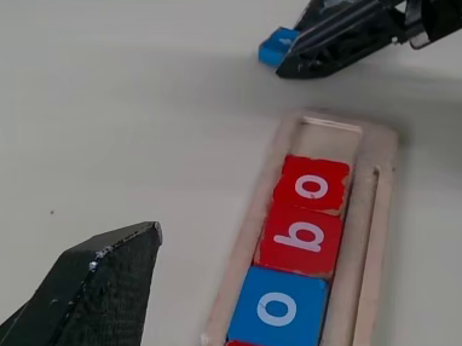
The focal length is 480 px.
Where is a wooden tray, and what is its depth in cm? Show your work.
Pixel: (368, 312)
Edge pixels: (224, 275), (377, 316)
Size in pixels = √((377 − 224)² + (316 − 275)²) = 158 px
True size ≈ 6.0 cm
Depth = focal length × true size ÷ size in pixels = 480 × 6.0 ÷ 158 = 18.2 cm
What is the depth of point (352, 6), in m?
0.235
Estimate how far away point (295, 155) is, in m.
0.229
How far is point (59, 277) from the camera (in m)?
0.071
